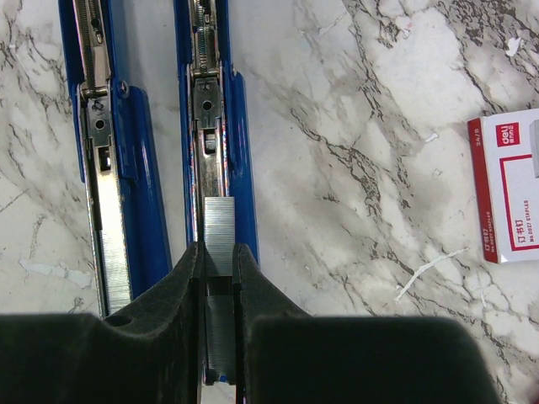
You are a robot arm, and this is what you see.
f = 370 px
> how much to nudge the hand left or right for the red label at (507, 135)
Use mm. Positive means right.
128
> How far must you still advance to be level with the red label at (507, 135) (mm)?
47
